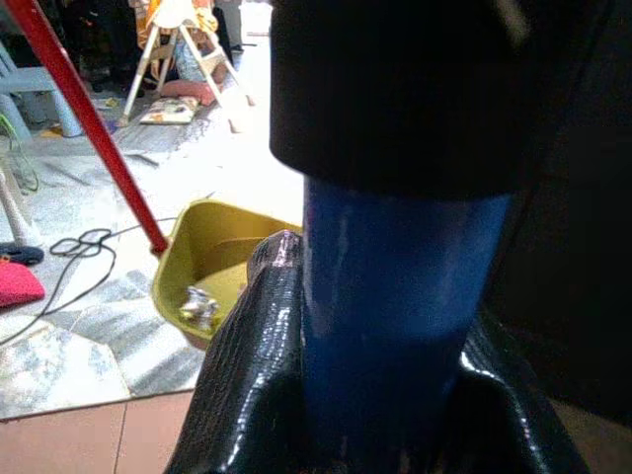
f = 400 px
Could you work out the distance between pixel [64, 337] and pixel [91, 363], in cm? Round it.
About 13 centimeters, straight-line.

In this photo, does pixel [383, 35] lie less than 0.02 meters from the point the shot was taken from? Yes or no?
no

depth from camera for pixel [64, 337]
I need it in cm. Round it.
103 centimeters, roughly.

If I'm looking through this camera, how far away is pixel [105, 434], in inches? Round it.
Somewhere near 33 inches.

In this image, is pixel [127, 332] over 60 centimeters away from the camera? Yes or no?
yes

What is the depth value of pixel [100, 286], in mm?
Estimated at 1183 millimeters.

